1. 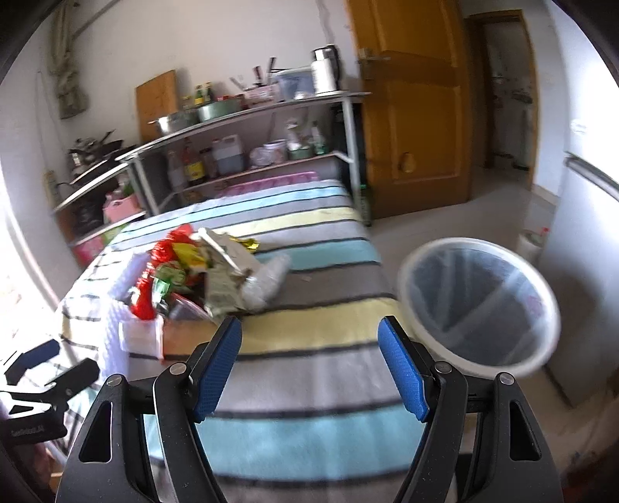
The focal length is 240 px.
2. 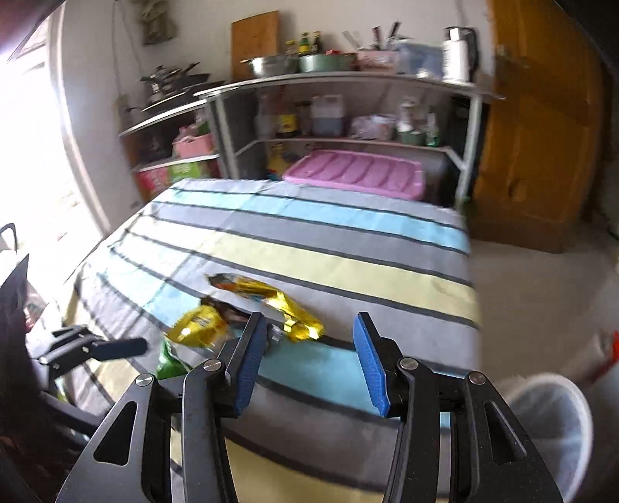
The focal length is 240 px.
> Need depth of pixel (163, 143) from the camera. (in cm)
103.0 centimeters from the camera.
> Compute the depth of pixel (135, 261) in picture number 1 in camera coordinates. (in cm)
I'd estimate 24.3 centimeters.
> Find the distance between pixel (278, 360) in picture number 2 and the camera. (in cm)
Looks like 17.8 centimeters.
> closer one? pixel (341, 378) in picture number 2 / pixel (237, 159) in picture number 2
It looks like pixel (341, 378) in picture number 2 is nearer.
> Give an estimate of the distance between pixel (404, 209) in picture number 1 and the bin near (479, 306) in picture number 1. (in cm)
It's about 111.9 centimeters.
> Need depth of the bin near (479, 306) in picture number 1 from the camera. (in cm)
Its depth is about 34.1 centimeters.
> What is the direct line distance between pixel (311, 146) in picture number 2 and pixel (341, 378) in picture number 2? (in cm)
Roughly 120.6 centimeters.
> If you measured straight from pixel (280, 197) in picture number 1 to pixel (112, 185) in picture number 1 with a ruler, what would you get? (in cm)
Straight line: 115.9 centimeters.
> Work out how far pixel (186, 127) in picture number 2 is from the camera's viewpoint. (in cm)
95.5 centimeters or so.
